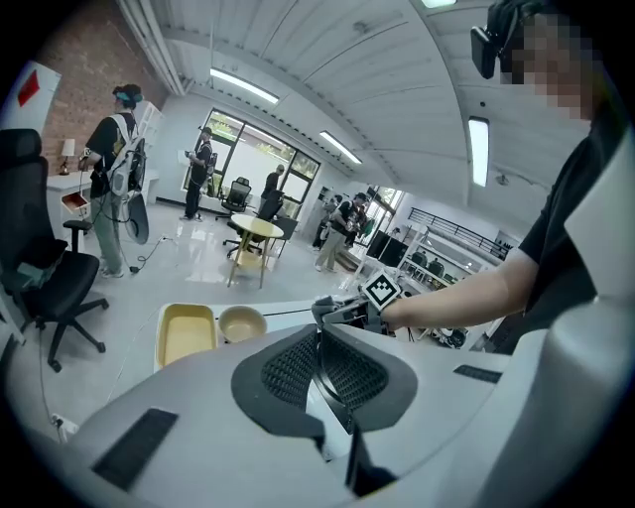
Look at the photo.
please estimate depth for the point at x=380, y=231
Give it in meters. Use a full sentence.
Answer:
The distance from the camera to the point at x=380, y=231 is 2.59 meters.
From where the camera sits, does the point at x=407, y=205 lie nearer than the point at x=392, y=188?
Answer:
no
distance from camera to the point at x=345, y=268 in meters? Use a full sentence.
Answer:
Seen from the camera, the point at x=345, y=268 lies at a depth of 4.22 meters.
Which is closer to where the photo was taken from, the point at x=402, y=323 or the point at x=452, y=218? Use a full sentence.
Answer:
Between the point at x=402, y=323 and the point at x=452, y=218, the one that comes first in depth is the point at x=402, y=323.
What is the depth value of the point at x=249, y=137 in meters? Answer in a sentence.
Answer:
The camera's distance to the point at x=249, y=137 comes out to 3.32 meters.
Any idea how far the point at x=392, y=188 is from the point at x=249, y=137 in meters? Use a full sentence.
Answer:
The distance separating the point at x=392, y=188 and the point at x=249, y=137 is roughly 4.39 meters.
